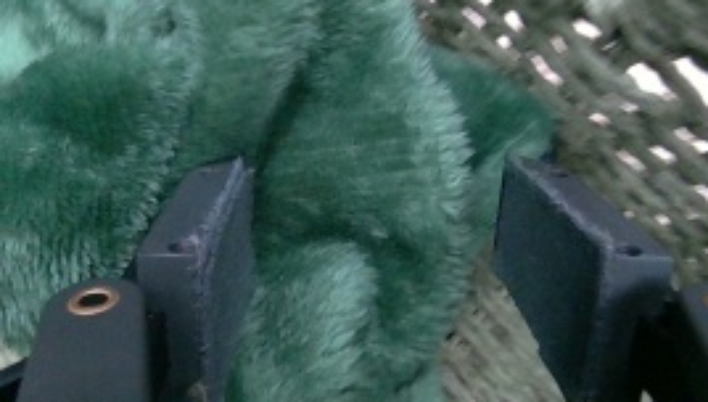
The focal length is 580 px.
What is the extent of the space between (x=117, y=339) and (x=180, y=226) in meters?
0.018

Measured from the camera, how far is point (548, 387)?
157 millimetres

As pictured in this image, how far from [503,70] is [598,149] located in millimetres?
29

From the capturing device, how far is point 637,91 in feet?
0.370

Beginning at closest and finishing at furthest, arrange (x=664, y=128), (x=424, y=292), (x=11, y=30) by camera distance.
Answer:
(x=424, y=292), (x=664, y=128), (x=11, y=30)

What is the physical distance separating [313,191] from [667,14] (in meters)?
0.064

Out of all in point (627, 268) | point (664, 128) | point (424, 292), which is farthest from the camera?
point (664, 128)

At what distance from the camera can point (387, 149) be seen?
0.307ft

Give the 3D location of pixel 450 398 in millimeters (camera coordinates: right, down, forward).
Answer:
(25, 52, 156)

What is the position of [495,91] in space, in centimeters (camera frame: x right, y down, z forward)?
(2.9, -2.3, 11.8)

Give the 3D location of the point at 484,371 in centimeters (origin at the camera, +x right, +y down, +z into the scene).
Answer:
(3.4, 4.5, 15.7)

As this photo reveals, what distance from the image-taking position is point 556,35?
0.388ft

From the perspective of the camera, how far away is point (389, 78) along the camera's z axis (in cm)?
9.2

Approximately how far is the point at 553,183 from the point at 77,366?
6.8cm

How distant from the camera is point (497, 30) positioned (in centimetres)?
12.5

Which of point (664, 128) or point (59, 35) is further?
point (59, 35)

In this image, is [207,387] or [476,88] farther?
[476,88]

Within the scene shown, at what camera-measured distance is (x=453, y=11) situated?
143 millimetres

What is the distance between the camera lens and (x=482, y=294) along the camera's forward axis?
161 mm

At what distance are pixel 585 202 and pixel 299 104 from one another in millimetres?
49

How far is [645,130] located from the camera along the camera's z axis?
0.394 ft

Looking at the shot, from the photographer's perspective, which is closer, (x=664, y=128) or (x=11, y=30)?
(x=664, y=128)
